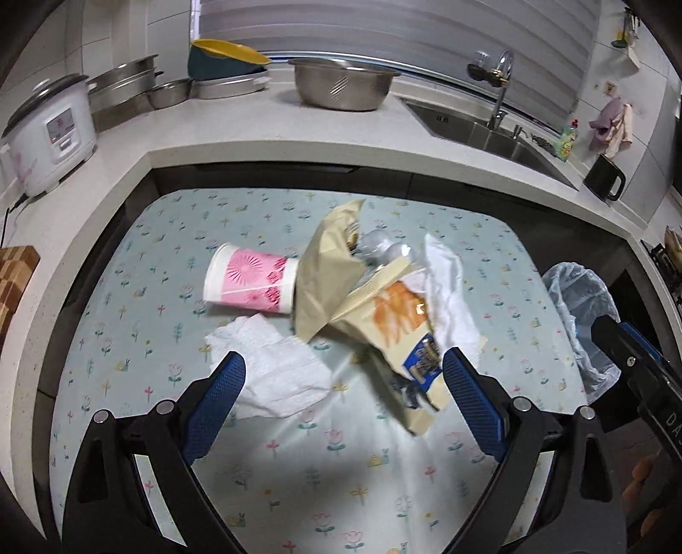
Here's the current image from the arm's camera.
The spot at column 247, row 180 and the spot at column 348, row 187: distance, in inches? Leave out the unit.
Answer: 7.1
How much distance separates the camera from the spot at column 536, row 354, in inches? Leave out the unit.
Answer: 10.0
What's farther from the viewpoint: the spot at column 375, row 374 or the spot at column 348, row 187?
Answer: spot at column 348, row 187
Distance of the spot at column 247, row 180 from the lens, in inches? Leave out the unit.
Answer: 16.5
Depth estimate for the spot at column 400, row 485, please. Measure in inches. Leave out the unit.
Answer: 6.5
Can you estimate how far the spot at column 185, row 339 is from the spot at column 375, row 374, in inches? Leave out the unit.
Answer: 7.6
